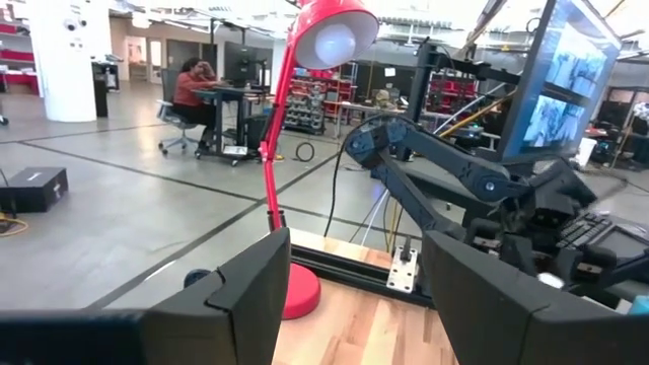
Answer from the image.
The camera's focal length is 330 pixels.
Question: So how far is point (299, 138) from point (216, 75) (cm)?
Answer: Roughly 203 centimetres

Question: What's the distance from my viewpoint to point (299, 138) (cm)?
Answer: Roughly 585 centimetres

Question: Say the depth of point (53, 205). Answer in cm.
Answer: Roughly 259 centimetres

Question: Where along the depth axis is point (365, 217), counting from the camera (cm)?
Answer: Roughly 315 centimetres

